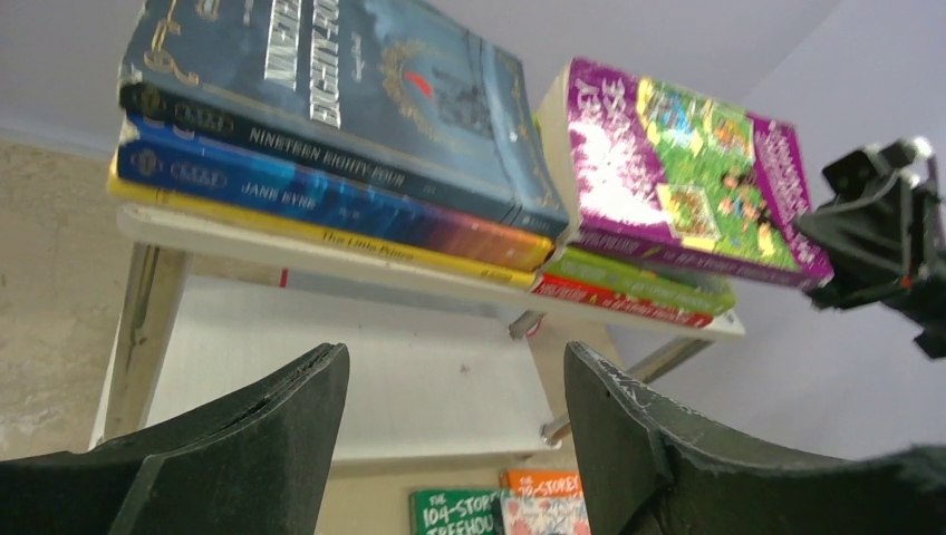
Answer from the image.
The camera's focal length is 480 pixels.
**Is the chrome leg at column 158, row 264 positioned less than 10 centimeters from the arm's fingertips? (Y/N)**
N

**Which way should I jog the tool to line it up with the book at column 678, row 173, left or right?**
Right

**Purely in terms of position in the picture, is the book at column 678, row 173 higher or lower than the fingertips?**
Higher

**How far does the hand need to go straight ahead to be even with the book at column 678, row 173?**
About 17.6 centimeters

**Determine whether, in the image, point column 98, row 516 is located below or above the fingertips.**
Below

